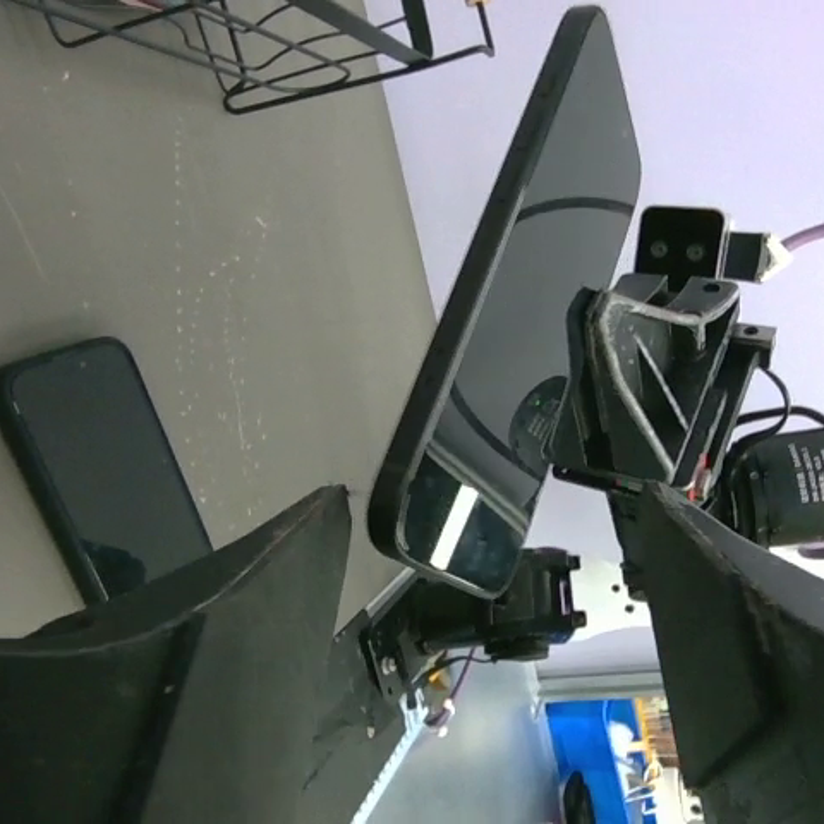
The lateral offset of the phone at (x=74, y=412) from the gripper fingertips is eight inches to the left.
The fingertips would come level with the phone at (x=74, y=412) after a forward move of four inches.
